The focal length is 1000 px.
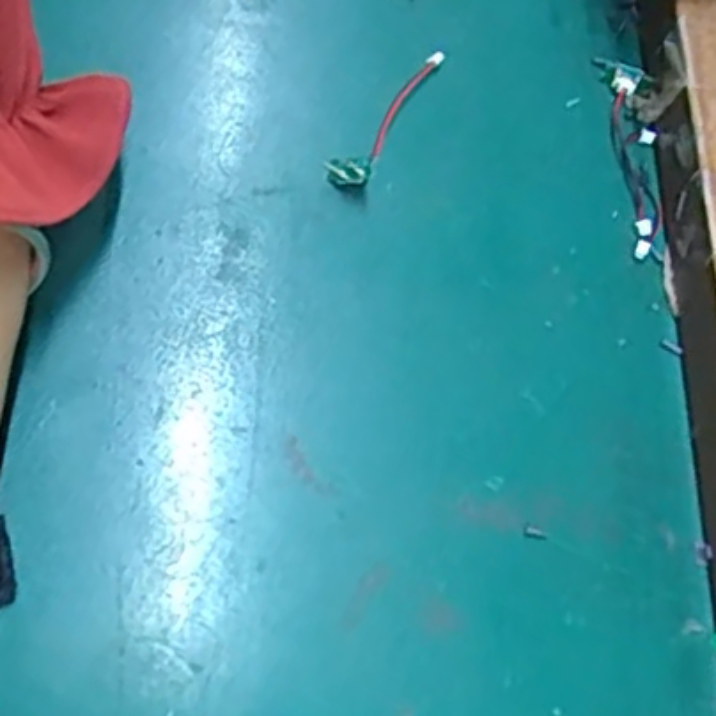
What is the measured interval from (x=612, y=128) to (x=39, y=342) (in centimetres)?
19.3

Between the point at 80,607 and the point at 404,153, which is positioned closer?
the point at 80,607

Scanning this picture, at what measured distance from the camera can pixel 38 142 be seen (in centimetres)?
24.3

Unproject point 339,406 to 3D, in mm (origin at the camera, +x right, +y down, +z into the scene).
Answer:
(-5, 13, 277)

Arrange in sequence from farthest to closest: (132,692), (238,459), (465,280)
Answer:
(465,280)
(238,459)
(132,692)

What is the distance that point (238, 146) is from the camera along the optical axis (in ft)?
0.988

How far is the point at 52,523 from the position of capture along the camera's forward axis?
252 mm

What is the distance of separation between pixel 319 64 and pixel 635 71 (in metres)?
0.107

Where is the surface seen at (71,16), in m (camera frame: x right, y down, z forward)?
(-0.093, -0.110, 0.310)

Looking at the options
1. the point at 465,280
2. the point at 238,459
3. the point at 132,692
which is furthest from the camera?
the point at 465,280

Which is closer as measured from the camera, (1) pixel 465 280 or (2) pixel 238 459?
(2) pixel 238 459

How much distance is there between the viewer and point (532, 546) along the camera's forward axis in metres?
0.270

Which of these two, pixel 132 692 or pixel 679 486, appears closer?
pixel 132 692

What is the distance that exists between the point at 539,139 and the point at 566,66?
34 mm

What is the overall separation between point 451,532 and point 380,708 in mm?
46

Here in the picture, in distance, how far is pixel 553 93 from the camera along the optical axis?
328mm

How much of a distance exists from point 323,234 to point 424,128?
0.169 ft

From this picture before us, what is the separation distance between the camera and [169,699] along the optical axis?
9.57 inches

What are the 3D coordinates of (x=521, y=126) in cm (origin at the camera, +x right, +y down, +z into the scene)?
(5.4, -7.6, 32.2)

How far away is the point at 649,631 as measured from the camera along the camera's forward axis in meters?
0.268

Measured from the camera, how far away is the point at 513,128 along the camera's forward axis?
0.320m

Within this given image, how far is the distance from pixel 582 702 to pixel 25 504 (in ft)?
0.476

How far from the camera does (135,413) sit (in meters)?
0.265
